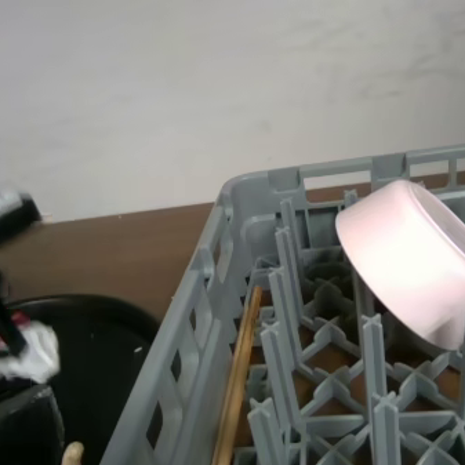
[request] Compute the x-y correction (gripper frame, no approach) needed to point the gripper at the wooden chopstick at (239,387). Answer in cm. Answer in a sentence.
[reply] The sideways and vertical offset from the gripper's axis to the wooden chopstick at (239,387) is 2.1 cm left and 13.5 cm down.
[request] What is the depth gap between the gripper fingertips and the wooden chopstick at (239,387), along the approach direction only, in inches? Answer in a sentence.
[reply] Depth-wise, along the approach, the wooden chopstick at (239,387) lies in front of the fingers by 6.2 in.
